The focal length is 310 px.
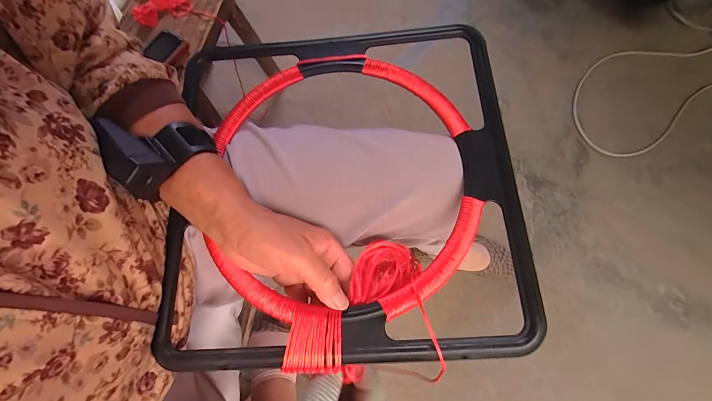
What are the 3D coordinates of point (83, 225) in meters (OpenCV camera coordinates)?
(-0.178, 0.017, 0.205)

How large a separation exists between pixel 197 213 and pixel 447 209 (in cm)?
22.9

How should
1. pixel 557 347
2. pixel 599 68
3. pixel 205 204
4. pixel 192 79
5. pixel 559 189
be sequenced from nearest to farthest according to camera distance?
pixel 205 204, pixel 192 79, pixel 557 347, pixel 559 189, pixel 599 68

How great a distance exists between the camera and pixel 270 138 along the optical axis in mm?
318

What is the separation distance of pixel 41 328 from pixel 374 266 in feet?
0.755

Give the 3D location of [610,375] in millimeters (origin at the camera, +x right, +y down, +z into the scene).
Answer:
(562, 385, 693)

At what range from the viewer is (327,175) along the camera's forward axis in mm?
293

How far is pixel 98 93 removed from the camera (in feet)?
0.842

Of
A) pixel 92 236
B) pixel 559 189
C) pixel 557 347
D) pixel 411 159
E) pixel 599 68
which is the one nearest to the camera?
pixel 92 236

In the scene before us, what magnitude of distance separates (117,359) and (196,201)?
0.125 metres

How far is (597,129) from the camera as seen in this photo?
91.5 cm

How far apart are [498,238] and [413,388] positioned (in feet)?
1.363

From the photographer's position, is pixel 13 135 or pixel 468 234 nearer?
pixel 13 135

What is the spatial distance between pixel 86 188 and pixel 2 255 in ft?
0.179

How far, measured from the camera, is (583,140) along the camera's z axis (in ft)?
2.971

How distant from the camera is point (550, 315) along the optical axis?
726 millimetres

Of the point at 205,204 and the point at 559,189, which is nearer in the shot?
the point at 205,204

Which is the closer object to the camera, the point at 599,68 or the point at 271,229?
the point at 271,229

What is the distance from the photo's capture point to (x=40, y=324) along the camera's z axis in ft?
0.588

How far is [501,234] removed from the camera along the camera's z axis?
31.80 inches

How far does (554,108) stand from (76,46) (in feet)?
3.799

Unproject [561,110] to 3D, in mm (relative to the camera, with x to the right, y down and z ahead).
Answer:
(649, -285, 991)

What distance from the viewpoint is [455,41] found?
345 mm
